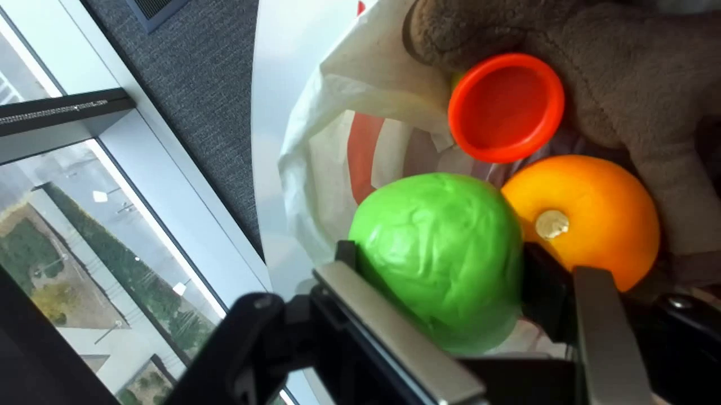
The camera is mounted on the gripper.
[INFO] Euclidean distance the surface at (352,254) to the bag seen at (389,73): 10.0 centimeters.
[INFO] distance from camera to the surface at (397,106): 21.8 centimeters.
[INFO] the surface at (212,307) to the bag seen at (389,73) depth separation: 112.3 centimeters.
